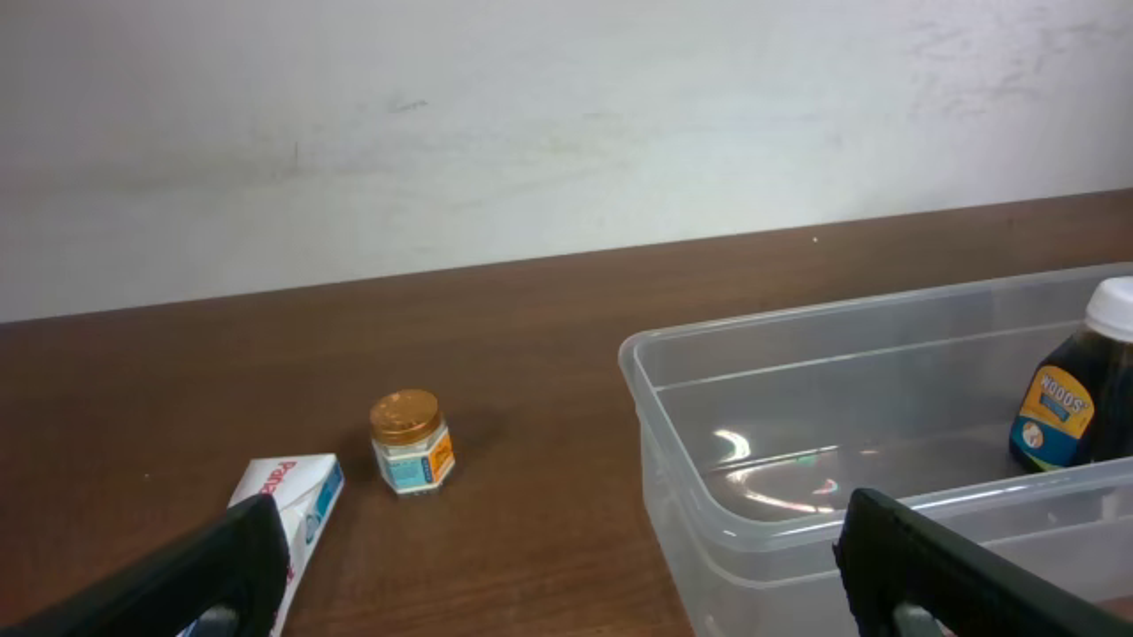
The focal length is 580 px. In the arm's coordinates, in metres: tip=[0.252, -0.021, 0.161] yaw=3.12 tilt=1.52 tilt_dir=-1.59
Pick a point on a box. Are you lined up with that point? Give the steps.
Box: pixel (816, 400)
Going straight down, the gripper lands: below the image
Offset right in the image: about 0.133 m
Offset up in the image: about 0.193 m
Image right, in the arm's axes = (cos(yaw), sin(yaw)) = (cos(3.12), sin(3.12)) = (-1.000, 0.022)
Image up, in the arm's axes = (-sin(yaw), cos(yaw)) = (-0.022, -1.000)
Move = offset right * image right + offset up * image up = 0.133 * (-1.000, 0.022) + 0.193 * (-0.022, -1.000) = (-0.137, -0.190) m
New position = tip + move = (0.252, -0.021) + (-0.137, -0.190) = (0.115, -0.211) m
Distance to move = sqrt((-0.137)^2 + (-0.190)^2) = 0.234 m
Lined up (within 0.02 m)? 0.234 >= 0.02, so no
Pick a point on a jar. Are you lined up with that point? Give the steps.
Jar: pixel (411, 441)
Going straight down, the gripper lands: below the image
Offset right in the image: about -0.094 m
Offset up in the image: about 0.178 m
Image right, in the arm's axes = (cos(yaw), sin(yaw)) = (cos(3.12), sin(3.12)) = (-1.000, 0.022)
Image up, in the arm's axes = (-sin(yaw), cos(yaw)) = (-0.022, -1.000)
Move = offset right * image right + offset up * image up = -0.094 * (-1.000, 0.022) + 0.178 * (-0.022, -1.000) = (0.090, -0.180) m
New position = tip + move = (0.252, -0.021) + (0.090, -0.180) = (0.342, -0.201) m
Distance to move = sqrt(0.090^2 + (-0.180)^2) = 0.201 m
Lined up (within 0.02 m)? 0.201 >= 0.02, so no
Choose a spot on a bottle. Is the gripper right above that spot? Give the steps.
Bottle: pixel (1071, 430)
Going straight down, the gripper lands: below the image
Offset right in the image: about 0.249 m
Offset up in the image: about 0.158 m
Image right, in the arm's axes = (cos(yaw), sin(yaw)) = (cos(3.12), sin(3.12)) = (-1.000, 0.022)
Image up, in the arm's axes = (-sin(yaw), cos(yaw)) = (-0.022, -1.000)
Move = offset right * image right + offset up * image up = 0.249 * (-1.000, 0.022) + 0.158 * (-0.022, -1.000) = (-0.252, -0.153) m
New position = tip + move = (0.252, -0.021) + (-0.252, -0.153) = (0.000, -0.174) m
Distance to move = sqrt((-0.252)^2 + (-0.153)^2) = 0.295 m
Lined up (within 0.02 m)? 0.295 >= 0.02, so no
